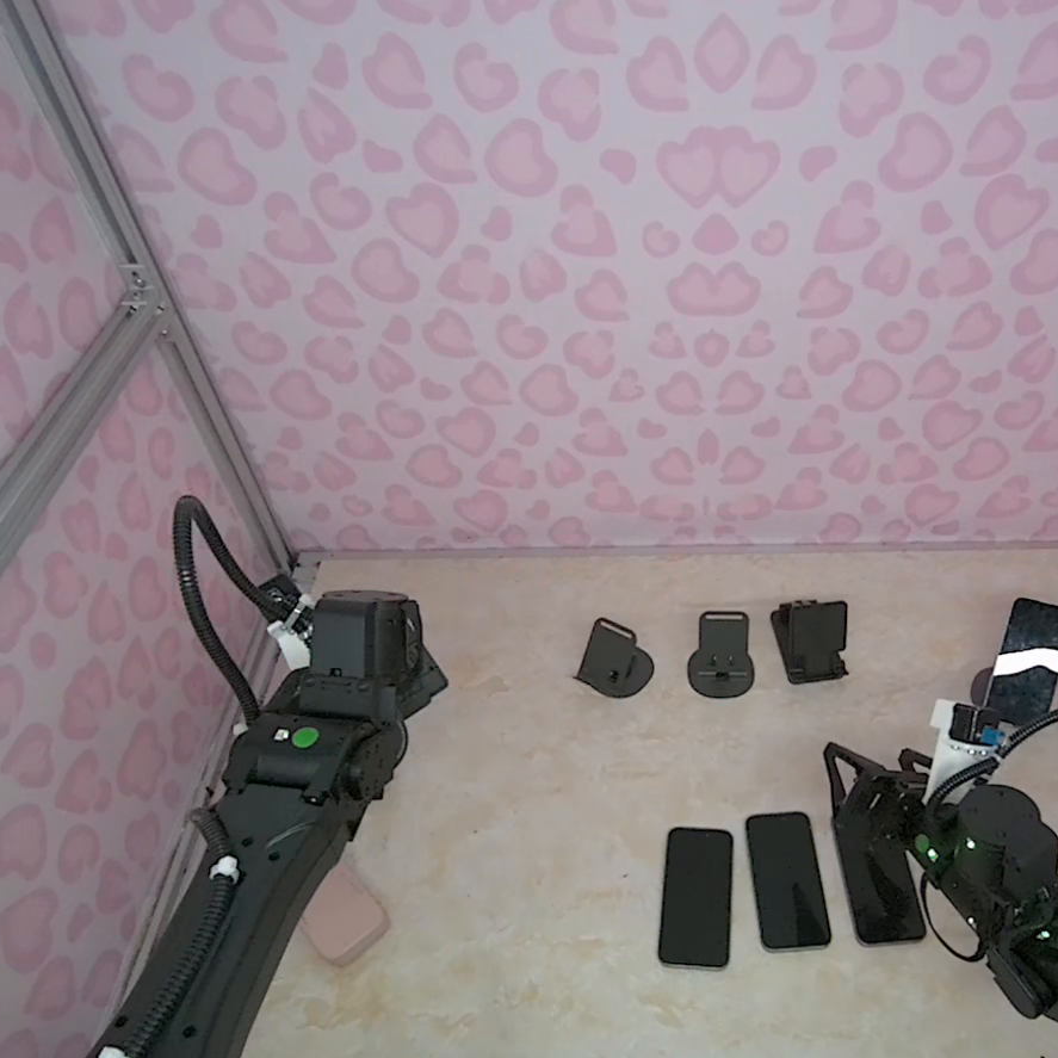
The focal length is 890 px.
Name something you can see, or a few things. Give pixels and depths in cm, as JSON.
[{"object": "round stand", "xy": [721, 667], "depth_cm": 105.5}, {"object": "black phone", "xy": [698, 897], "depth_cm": 91.2}, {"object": "round stand", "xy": [612, 661], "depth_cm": 104.9}, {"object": "black phone", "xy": [789, 874], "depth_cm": 92.9}, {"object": "black phone", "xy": [1031, 653], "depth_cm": 102.6}]
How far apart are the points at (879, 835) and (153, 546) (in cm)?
82.6
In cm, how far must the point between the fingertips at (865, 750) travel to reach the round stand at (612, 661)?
32.9
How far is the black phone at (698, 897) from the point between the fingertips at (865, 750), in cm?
23.1
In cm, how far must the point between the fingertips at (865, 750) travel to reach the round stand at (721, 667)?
24.8
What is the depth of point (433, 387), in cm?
106.2
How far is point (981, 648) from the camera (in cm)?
113.8
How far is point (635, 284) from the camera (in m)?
0.975
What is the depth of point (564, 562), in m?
1.221
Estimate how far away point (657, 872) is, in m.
0.932
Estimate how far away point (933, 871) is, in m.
0.736
